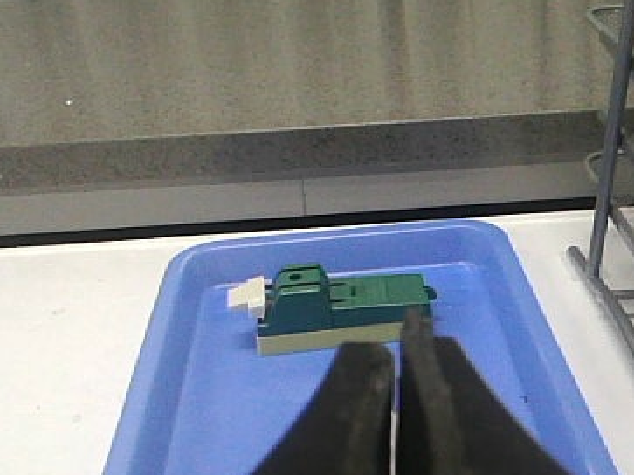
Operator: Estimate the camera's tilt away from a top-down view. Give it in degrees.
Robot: 62°.
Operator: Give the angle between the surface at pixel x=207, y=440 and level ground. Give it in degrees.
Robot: 2°.
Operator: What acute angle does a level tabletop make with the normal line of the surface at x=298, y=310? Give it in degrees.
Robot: 3°.
